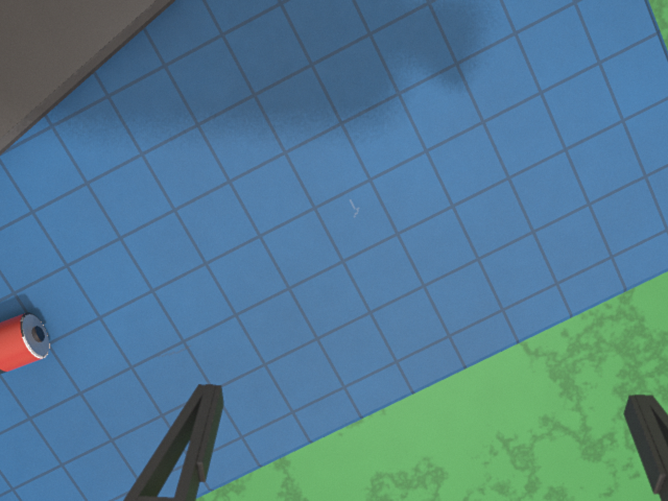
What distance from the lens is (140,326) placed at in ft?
0.735

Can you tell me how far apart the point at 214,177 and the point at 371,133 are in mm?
47

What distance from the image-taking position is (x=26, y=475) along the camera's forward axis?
0.236 m

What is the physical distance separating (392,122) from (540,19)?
0.050 meters

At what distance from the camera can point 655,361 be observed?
105.3 cm

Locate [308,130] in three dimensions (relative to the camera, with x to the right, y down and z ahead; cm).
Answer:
(-0.7, -3.4, 21.0)

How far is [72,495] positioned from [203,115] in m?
0.130

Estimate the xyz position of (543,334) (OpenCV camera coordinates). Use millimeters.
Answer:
(300, 121, 1040)

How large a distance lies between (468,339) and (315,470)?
914 mm

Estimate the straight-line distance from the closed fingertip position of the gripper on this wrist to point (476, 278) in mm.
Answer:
103

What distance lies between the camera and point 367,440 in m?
1.077

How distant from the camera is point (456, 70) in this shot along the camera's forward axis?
20.7 centimetres

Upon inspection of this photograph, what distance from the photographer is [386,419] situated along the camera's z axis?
42.07 inches

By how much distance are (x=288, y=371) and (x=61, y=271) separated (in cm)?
7.5

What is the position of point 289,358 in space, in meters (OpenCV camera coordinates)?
(-0.014, 0.034, 0.227)

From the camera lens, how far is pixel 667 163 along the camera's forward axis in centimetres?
21.4

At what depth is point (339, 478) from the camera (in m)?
1.091

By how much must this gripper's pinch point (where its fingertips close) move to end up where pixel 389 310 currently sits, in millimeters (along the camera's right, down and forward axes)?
(2, -7, 100)

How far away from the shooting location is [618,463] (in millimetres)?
1093

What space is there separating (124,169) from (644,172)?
15.3 centimetres
